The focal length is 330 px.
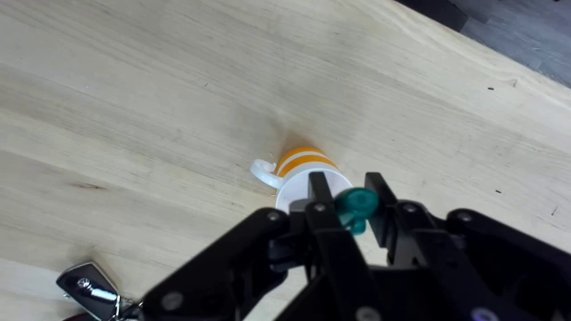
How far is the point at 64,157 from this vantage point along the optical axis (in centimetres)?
33.7

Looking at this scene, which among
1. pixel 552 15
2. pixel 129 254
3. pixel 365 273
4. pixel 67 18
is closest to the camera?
pixel 365 273

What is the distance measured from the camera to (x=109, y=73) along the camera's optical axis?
0.315m

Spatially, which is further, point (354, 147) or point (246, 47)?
point (354, 147)

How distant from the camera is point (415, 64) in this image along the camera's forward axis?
0.338 m

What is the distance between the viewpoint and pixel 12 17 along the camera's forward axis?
29.4 cm

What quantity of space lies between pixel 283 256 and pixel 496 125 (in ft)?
1.147

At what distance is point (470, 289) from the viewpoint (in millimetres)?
77

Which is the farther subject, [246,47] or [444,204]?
[444,204]

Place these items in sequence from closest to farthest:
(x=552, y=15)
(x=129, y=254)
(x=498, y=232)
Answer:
1. (x=498, y=232)
2. (x=129, y=254)
3. (x=552, y=15)

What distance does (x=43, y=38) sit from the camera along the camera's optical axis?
0.301m

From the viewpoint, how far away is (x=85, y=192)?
0.350 meters

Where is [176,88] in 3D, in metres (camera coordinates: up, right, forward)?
(0.073, -0.110, 0.325)

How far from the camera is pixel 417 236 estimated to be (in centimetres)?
10.2

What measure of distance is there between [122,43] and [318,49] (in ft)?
0.615

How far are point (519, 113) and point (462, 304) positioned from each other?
376 mm

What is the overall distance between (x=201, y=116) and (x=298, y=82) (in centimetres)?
10.5

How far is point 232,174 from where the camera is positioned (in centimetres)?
35.8

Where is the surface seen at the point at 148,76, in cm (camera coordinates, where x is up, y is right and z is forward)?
(8.4, -13.5, 31.9)

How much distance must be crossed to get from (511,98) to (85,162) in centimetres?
46.0

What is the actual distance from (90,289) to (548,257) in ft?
1.378

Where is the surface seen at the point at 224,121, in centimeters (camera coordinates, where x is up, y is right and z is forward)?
(4.1, -6.6, 33.9)

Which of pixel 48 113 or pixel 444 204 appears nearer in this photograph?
pixel 48 113
